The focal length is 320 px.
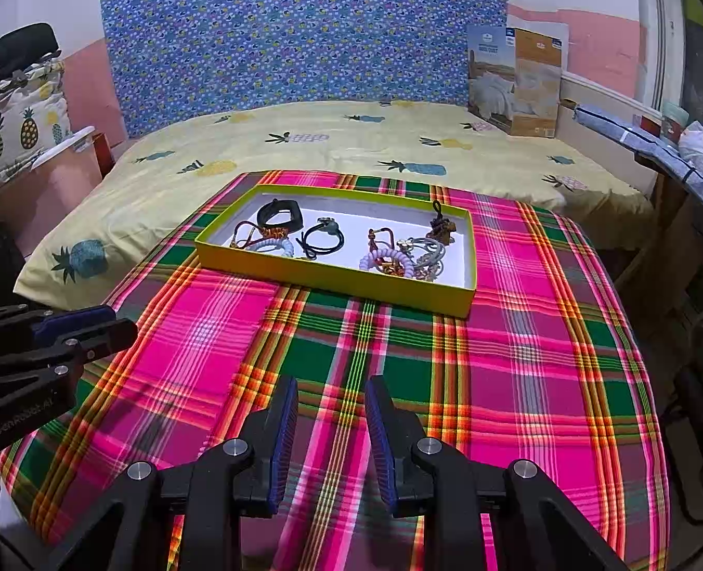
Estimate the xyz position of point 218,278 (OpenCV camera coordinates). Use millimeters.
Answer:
(-135, -8, 308)

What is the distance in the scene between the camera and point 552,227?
15.81 inches

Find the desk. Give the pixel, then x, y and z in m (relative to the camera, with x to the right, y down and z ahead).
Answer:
[565,373], at (0.188, 0.072, 0.225)

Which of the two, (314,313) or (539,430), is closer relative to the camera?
(539,430)

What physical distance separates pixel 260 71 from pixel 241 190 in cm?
109.4

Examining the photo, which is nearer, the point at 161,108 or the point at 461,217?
the point at 461,217

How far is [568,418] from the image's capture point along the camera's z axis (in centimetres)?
19.3

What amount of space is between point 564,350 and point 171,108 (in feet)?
5.326

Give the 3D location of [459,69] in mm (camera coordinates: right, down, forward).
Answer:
(570, -1107, 1296)

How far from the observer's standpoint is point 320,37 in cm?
110.4

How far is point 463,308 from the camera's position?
26.4cm

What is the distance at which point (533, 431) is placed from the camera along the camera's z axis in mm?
189

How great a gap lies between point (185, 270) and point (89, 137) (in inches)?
42.28

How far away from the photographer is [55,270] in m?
0.498

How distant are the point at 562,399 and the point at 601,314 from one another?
0.461 feet

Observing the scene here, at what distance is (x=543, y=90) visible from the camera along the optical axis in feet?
3.417

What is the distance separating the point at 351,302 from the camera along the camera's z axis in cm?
28.4

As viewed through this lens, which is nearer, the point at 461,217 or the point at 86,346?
the point at 86,346
